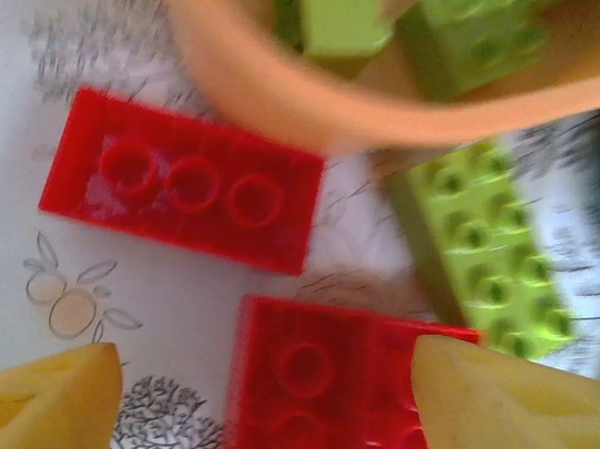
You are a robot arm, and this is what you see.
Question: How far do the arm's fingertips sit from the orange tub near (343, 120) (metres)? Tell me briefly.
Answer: It's 0.055m.

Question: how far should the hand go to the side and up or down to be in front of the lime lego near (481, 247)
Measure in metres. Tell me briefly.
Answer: Jog 0.061m right and 0.009m up.

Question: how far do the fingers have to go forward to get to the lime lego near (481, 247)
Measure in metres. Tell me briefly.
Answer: Roughly 0.033m ahead of the tips.

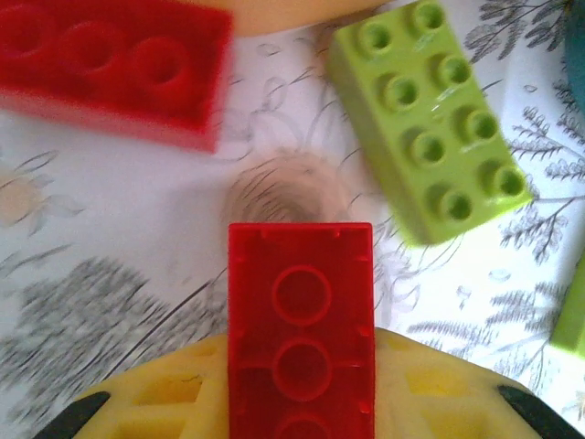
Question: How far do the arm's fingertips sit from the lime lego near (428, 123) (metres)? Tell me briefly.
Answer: It's 0.068m.

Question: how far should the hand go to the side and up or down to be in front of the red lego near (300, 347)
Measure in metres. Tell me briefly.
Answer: Jog 0.001m left and 0.017m up.

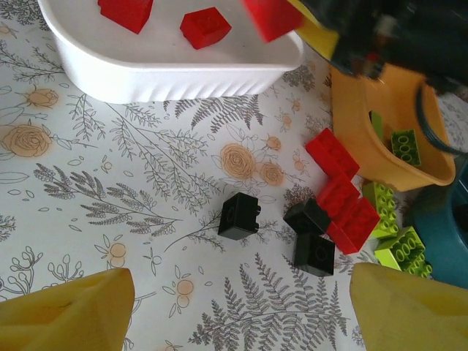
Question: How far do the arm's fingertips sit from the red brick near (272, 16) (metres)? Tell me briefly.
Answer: It's 0.206m.

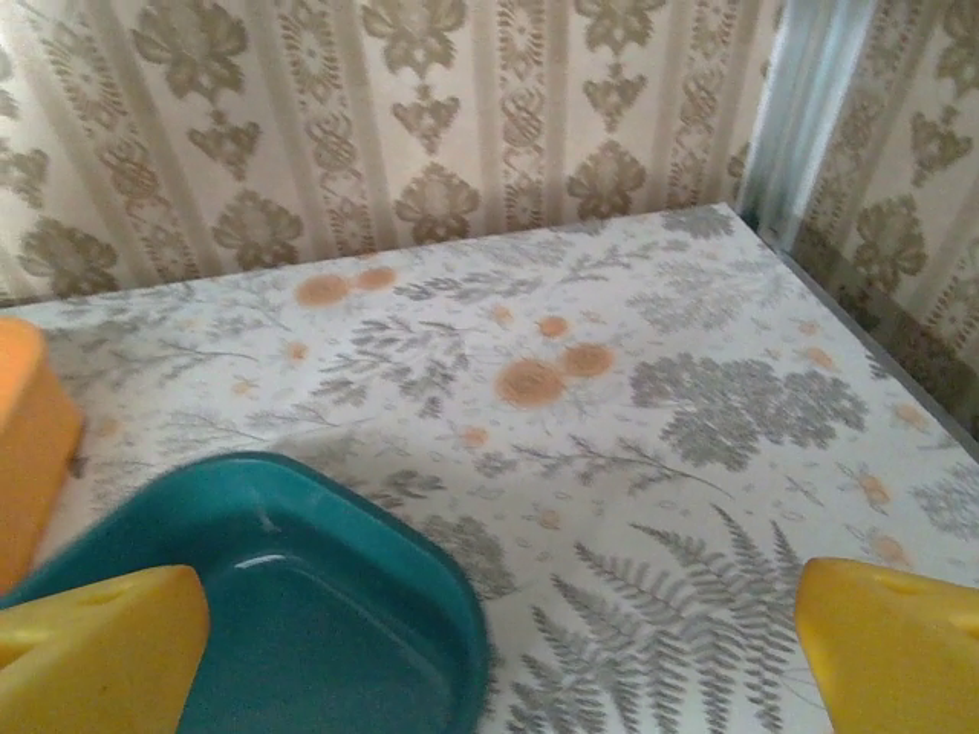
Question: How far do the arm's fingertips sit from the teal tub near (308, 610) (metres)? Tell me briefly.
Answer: It's 0.203m.

